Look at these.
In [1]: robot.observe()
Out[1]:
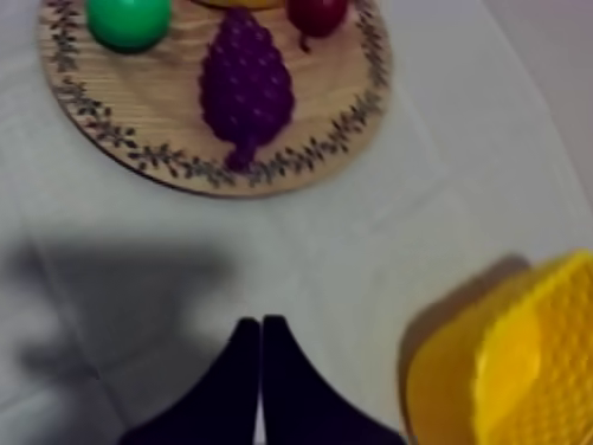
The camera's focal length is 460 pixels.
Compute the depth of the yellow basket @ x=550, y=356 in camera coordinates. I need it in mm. 428 mm.
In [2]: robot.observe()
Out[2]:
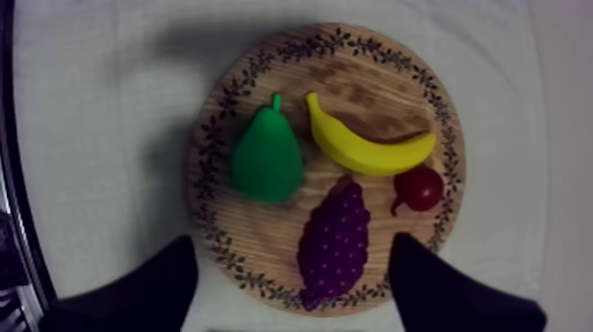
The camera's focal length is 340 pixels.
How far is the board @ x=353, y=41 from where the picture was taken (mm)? 330 mm.
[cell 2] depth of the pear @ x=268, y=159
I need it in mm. 277 mm.
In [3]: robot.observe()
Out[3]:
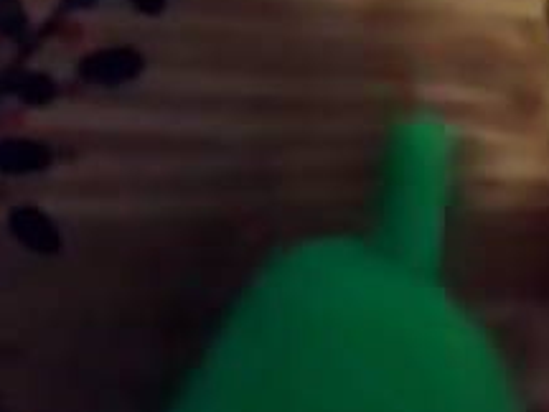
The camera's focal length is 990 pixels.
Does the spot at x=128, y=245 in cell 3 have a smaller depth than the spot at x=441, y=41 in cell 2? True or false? True.
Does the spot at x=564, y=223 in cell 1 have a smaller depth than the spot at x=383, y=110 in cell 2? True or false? False.
